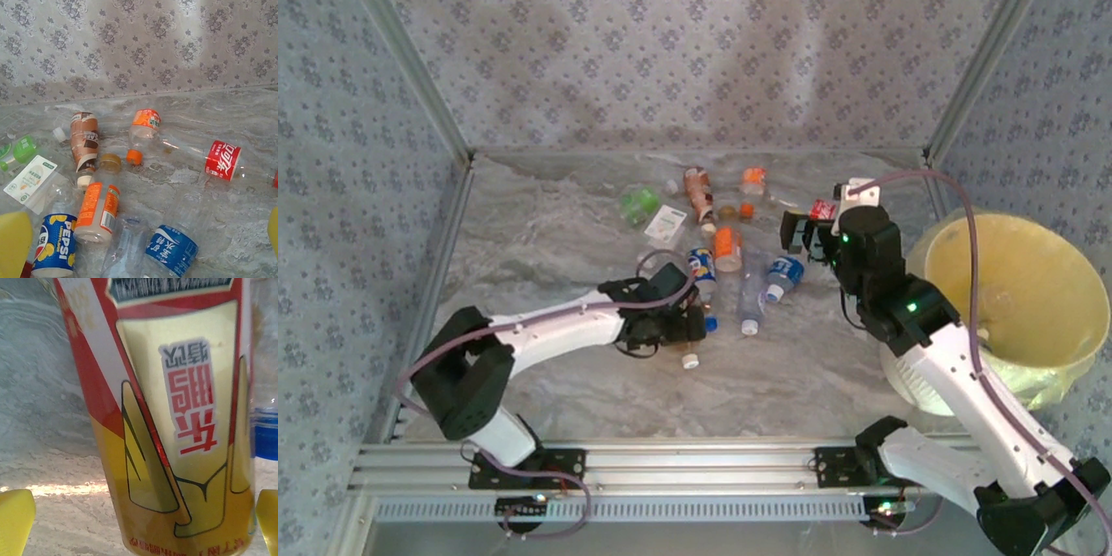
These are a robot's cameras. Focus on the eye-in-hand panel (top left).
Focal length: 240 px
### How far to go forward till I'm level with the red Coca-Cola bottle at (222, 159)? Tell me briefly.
About 26.9 centimeters along the axis.

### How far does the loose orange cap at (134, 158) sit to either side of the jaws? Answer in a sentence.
It's 2.4 centimeters to the left.

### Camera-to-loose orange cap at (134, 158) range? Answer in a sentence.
I'd say 46.2 centimeters.

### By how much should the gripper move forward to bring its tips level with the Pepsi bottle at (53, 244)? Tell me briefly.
About 17.3 centimeters, forward only.

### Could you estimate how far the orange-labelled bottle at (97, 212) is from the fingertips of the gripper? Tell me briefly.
Around 29.7 centimeters, I'd say.

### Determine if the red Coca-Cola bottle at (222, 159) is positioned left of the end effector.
No

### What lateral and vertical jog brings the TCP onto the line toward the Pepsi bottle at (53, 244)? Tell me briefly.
Approximately 13.5 centimeters to the left and 22.4 centimeters down.

